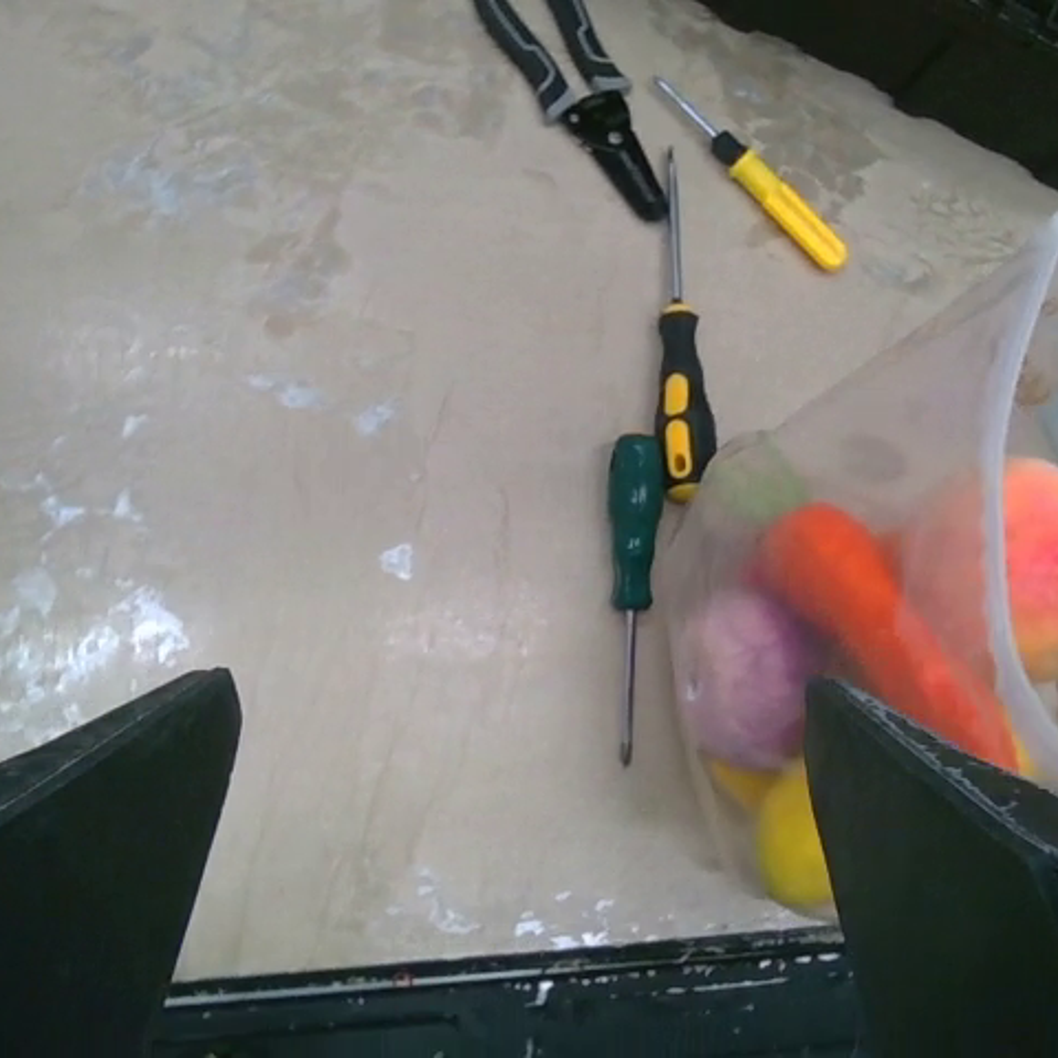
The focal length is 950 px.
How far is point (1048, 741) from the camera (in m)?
0.26
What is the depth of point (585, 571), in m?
0.47
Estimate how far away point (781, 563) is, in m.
0.37
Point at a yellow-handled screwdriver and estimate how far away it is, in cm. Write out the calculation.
Location: (763, 186)
Opposite edges: (656, 77), (841, 263)
Size in the image = sqrt((841 - 656)^2 + (263 - 77)^2) = 262 px
True size: about 14.9 cm
Depth = focal length * true size / size in the image = 950 * 14.9 / 262 = 54.0 cm
